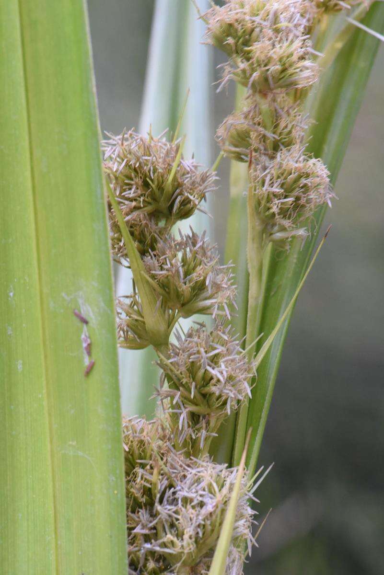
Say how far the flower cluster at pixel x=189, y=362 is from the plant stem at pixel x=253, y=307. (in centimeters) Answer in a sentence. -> I'd say 1.6 cm.
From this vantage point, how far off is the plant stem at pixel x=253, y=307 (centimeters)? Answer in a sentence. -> It's 13.2 cm away.
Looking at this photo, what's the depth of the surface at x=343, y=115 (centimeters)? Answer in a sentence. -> That's 14.8 cm.
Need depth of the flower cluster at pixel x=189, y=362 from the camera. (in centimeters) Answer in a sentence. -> The flower cluster at pixel x=189, y=362 sits about 12.3 cm away.
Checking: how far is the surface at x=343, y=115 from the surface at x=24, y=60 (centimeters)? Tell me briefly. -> Straight line: 6.5 cm.
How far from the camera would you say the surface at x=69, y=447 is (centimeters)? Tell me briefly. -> About 11.1 cm from the camera.
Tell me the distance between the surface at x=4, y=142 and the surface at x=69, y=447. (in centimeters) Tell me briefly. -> approx 4.3 cm
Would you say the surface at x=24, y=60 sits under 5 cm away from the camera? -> No
